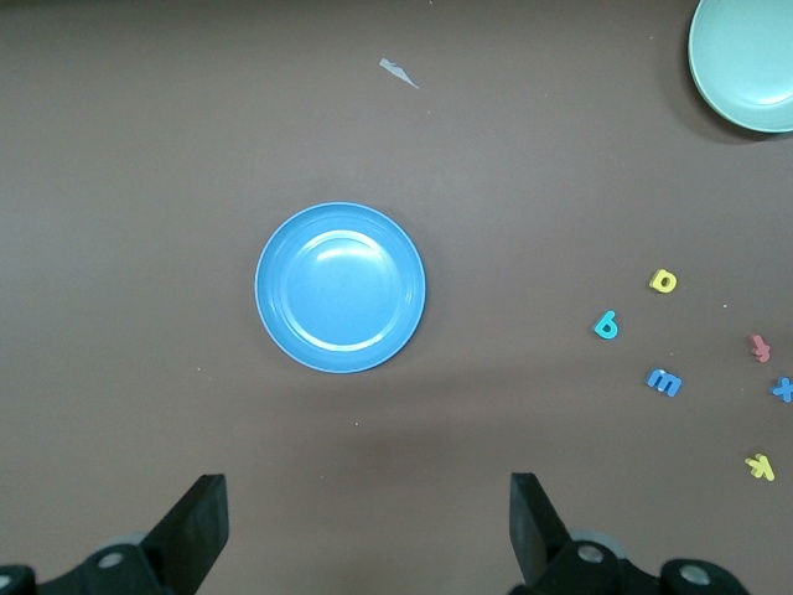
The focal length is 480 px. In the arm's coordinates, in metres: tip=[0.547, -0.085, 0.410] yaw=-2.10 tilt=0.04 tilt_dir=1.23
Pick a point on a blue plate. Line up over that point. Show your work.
Blue plate: at (340, 273)
Going straight down, the gripper lands at: (405, 323)
Offset right in the image ≈ -0.077 m
Offset up in the image ≈ 0.060 m
Image right, in the arm's axes = (cos(yaw), sin(yaw)) = (cos(-2.10), sin(-2.10)) = (-0.505, -0.863)
Image up, in the arm's axes = (-sin(yaw), cos(yaw)) = (0.863, -0.505)
Move = offset right * image right + offset up * image up = -0.077 * (-0.505, -0.863) + 0.060 * (0.863, -0.505) = (0.091, 0.036) m
Goal = tip + move = (0.547, -0.085) + (0.091, 0.036) = (0.638, -0.049) m
Distance to move = sqrt(0.091^2 + 0.036^2) = 0.098 m
Lined up before moving (within 0.02 m)? 0.098 >= 0.02, so no
